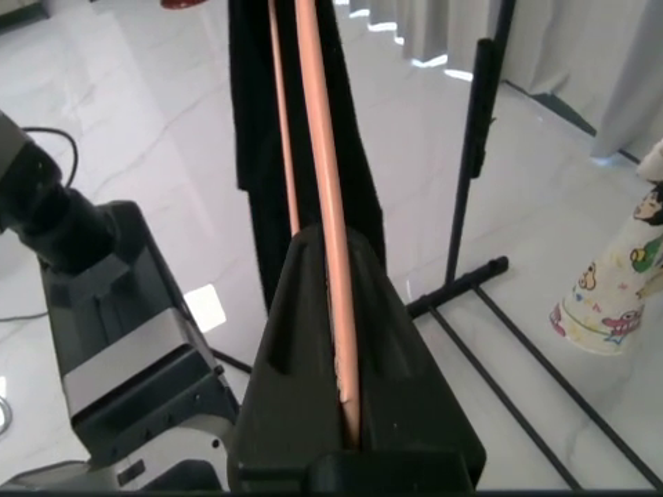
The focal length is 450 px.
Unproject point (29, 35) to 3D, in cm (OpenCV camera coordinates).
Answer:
(-199.1, -141.3, 274.4)

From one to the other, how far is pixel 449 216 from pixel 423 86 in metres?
0.697

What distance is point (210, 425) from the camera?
15.91 inches

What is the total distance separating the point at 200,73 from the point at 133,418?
6.793 feet

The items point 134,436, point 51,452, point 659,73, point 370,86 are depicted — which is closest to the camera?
point 134,436

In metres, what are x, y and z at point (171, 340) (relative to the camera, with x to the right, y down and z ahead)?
(-0.165, 0.095, 0.446)

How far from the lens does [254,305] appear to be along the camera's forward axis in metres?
1.340

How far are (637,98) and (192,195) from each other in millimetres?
1459

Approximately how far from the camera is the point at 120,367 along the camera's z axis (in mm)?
438

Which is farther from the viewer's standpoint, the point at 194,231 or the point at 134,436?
the point at 194,231

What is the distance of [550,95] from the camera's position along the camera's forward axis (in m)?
1.709

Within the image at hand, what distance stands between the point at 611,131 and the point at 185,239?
1.419m

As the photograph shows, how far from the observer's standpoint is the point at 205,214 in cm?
158.5

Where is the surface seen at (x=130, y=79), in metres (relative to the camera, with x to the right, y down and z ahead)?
(-1.045, -0.880, 2.223)

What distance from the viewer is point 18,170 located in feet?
1.325

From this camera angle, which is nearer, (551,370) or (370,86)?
(551,370)

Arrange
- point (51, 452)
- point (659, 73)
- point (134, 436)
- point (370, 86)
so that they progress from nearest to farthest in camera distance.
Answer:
point (134, 436)
point (51, 452)
point (659, 73)
point (370, 86)

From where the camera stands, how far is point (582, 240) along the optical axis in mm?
1358

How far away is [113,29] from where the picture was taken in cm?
261.4

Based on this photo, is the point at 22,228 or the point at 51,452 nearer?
the point at 22,228

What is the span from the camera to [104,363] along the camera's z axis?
44.4 centimetres

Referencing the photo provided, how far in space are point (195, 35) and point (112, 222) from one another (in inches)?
88.77

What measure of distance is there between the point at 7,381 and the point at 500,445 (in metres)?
1.350
